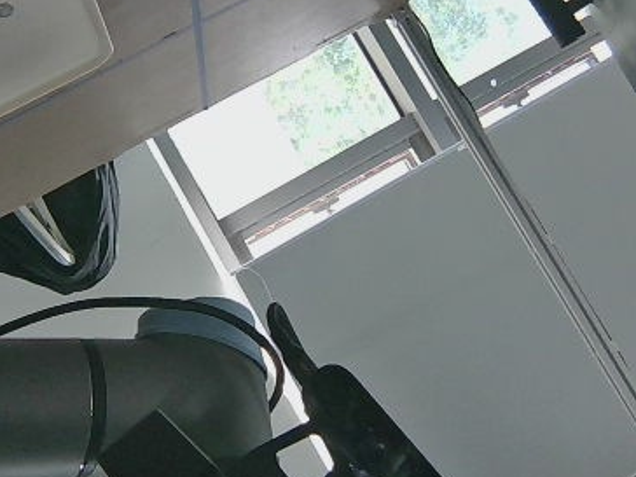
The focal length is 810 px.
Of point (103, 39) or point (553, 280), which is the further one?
point (553, 280)

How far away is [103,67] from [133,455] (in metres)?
0.76

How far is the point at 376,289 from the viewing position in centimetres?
249.9

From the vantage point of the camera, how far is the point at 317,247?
98.34 inches

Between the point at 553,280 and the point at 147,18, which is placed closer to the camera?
the point at 147,18

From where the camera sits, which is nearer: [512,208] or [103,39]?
[103,39]

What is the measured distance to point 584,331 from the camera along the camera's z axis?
142.6 cm

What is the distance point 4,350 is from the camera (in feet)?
1.37

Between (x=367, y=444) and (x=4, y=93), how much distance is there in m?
0.68

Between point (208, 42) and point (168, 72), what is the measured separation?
0.07 metres

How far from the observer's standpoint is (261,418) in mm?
465

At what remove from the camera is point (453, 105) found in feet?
4.67

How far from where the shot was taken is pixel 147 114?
1.24 metres

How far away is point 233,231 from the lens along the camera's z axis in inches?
112.57

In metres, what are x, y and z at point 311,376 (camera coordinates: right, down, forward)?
(-0.003, 0.065, 0.383)

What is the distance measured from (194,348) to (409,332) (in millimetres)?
2073

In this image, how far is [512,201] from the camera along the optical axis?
142.6 centimetres

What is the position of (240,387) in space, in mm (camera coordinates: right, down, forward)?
(-45, 85, 464)

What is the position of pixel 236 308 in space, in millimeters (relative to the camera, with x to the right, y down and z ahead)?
(-50, 43, 502)

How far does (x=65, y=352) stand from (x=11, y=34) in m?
0.45

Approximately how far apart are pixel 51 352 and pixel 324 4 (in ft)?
2.89
